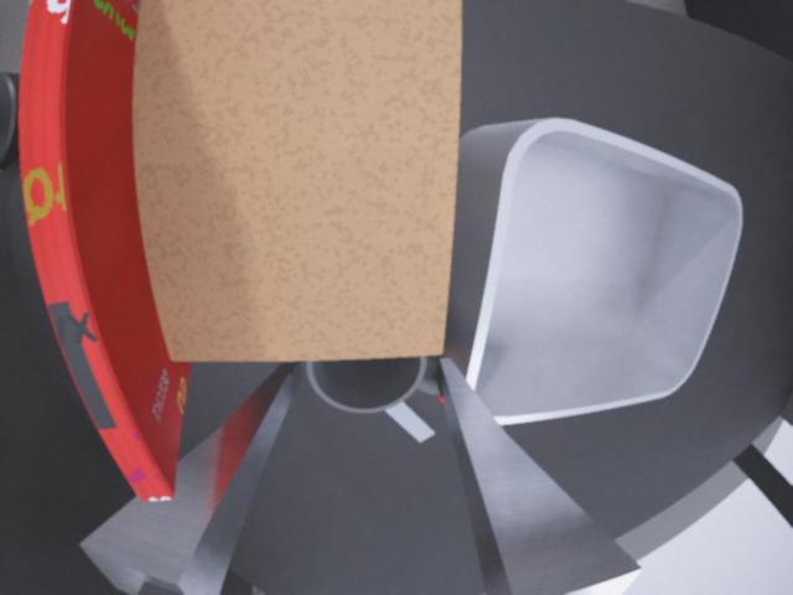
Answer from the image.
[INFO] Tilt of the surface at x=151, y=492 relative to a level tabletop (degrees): 15
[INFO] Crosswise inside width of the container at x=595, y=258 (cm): 16.4
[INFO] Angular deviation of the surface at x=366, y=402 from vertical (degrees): 2
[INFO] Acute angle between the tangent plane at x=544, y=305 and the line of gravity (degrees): 90
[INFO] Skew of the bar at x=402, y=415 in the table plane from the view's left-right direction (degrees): 54
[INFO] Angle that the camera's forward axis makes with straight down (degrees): 25
